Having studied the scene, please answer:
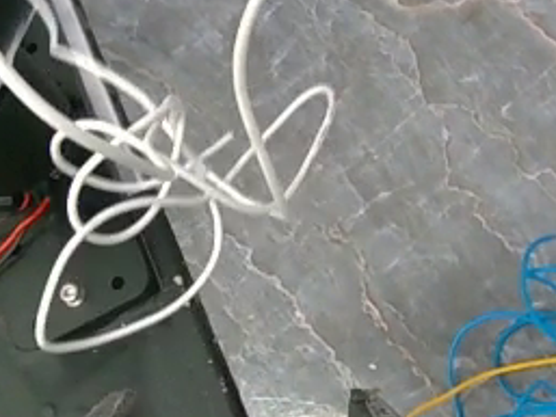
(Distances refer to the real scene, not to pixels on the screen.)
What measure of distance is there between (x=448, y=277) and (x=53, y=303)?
0.171 meters

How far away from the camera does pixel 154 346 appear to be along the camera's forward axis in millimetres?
355

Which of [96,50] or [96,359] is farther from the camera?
[96,50]

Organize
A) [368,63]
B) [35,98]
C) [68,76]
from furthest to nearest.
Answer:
[68,76], [368,63], [35,98]

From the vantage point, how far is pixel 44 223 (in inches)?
15.20

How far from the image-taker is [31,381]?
0.360 metres

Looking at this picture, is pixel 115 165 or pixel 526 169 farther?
pixel 115 165

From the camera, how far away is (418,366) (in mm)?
324

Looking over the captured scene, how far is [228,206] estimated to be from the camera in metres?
0.371

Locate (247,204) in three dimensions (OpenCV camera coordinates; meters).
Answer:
(-0.013, -0.001, 0.366)

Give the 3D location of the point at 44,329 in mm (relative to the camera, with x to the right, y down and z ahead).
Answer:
(-103, 53, 365)

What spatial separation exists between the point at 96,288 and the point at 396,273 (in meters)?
0.130

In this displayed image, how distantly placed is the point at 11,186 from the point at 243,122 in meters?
0.108

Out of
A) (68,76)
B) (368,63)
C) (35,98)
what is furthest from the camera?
(68,76)

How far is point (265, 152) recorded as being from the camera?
0.380 metres

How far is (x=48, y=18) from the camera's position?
16.61 inches

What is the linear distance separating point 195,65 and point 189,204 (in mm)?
73

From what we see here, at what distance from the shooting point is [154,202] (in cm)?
37.9

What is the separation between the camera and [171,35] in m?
0.421

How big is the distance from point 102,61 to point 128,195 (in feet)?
0.253

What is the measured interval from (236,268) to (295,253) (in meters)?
0.026

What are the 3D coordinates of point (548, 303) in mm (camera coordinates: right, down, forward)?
(102, 36, 321)

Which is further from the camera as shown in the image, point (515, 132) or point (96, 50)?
point (96, 50)
